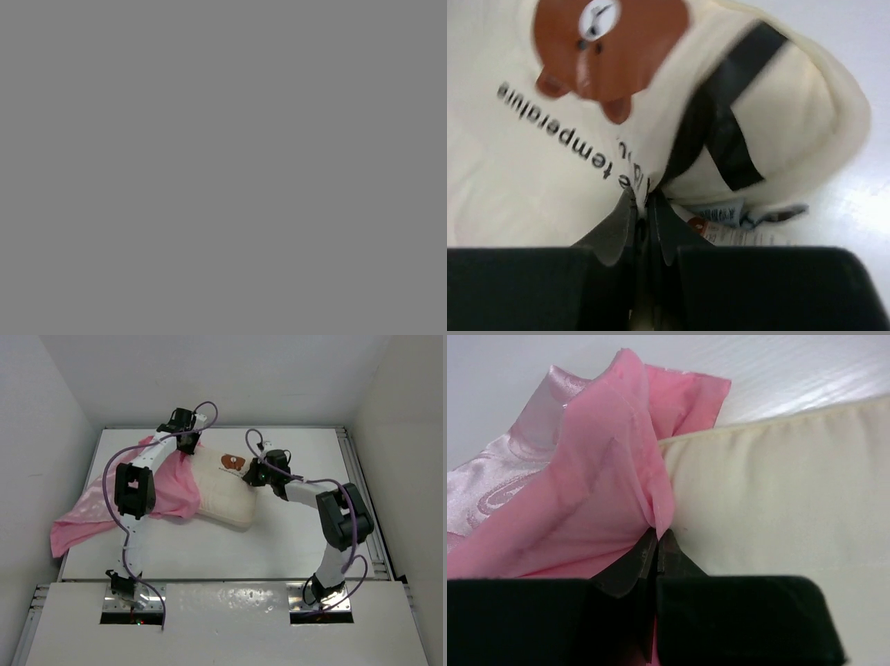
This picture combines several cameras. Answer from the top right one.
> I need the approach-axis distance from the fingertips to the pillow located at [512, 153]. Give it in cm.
8.9 cm
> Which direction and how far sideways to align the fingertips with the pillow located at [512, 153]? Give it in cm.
left: 11.3 cm
